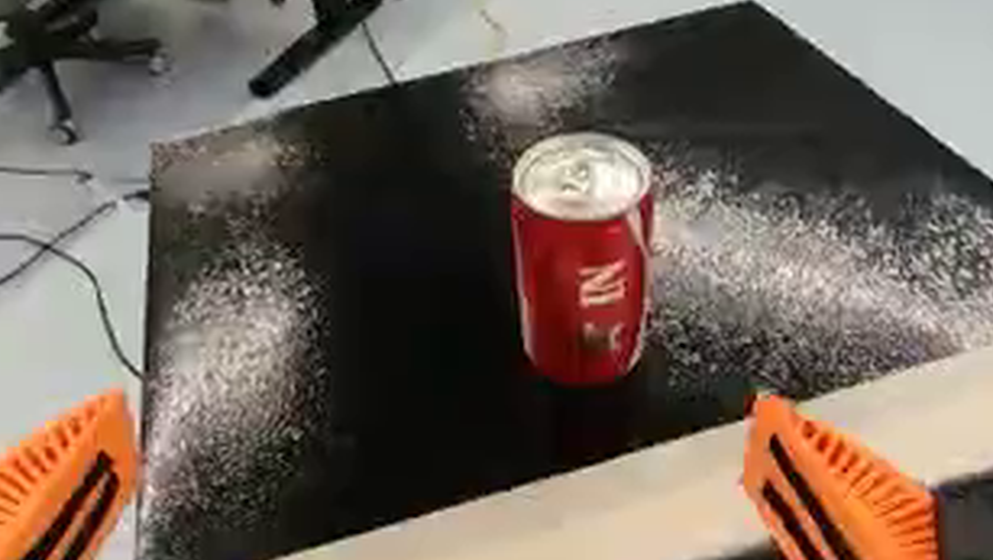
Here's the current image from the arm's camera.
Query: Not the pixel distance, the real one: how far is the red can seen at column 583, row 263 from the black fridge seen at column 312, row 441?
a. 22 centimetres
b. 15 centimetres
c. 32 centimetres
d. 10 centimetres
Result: b.
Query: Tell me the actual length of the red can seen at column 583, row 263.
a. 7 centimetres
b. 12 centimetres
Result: b.
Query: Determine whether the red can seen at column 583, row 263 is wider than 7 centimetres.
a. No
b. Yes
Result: a.
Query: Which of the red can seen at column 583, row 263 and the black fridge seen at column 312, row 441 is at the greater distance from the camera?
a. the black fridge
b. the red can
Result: a.
